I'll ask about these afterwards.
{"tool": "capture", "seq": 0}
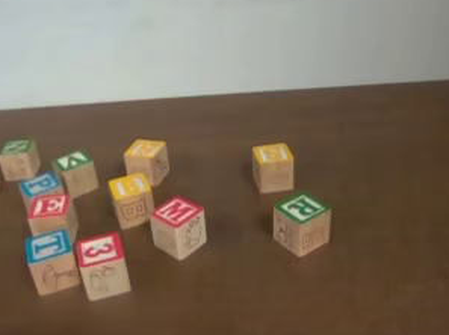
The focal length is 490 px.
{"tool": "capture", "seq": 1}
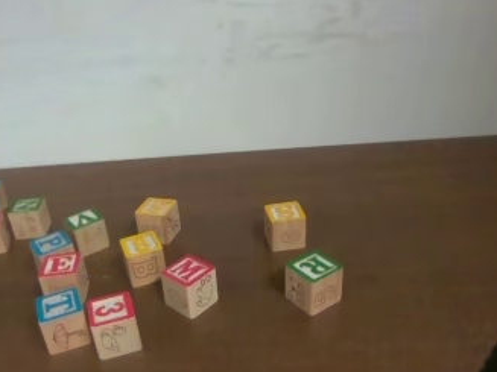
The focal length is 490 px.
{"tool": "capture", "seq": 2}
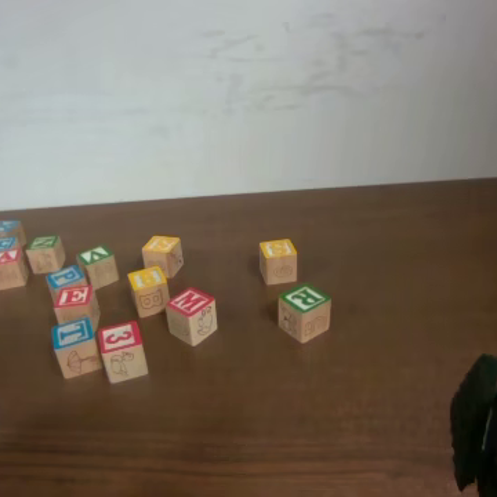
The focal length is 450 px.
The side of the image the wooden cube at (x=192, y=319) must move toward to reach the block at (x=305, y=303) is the right.
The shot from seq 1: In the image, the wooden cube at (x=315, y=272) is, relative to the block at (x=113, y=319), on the right.
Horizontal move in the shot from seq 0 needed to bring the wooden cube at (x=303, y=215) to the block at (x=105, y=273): left.
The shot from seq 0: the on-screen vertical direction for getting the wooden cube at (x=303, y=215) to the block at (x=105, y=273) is down
